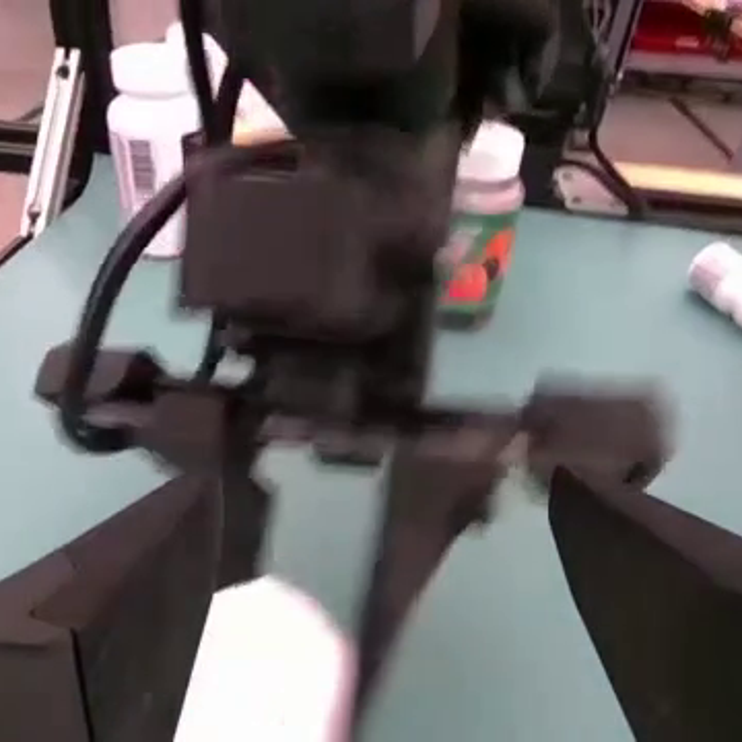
How far ahead of your fingertips is the white bottle at (155,110), counting only the way the gripper faces?
Answer: ~35.3 centimetres
Is the tool tip left of the white bottle at (155,110)? Reply YES or NO.
Answer: NO
